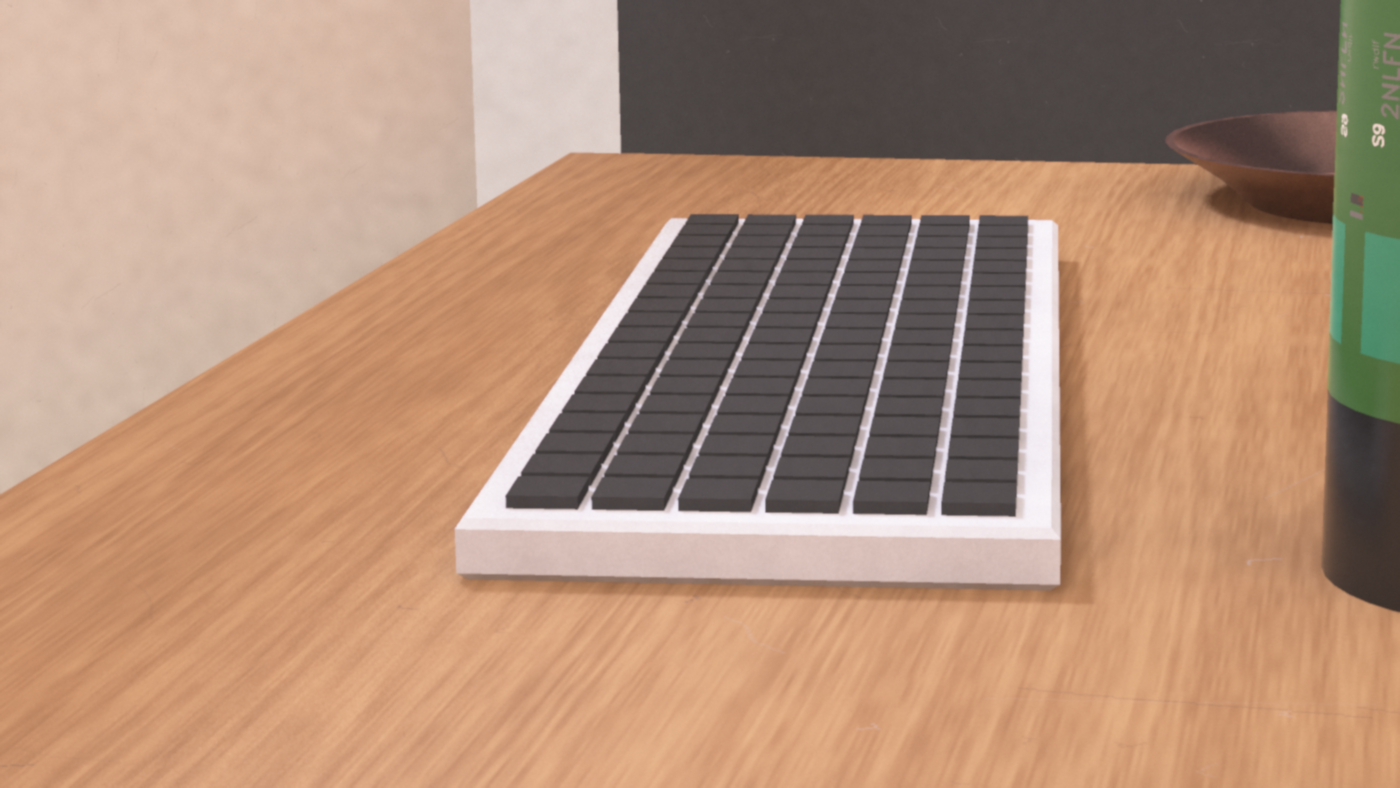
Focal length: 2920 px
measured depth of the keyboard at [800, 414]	70.4 cm.
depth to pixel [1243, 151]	109.3 cm.
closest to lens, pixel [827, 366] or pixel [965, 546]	Pixel [965, 546].
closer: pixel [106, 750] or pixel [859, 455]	Pixel [106, 750].
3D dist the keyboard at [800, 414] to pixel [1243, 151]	43.9 cm.
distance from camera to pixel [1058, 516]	63.1 cm.
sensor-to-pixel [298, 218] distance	102.3 cm.
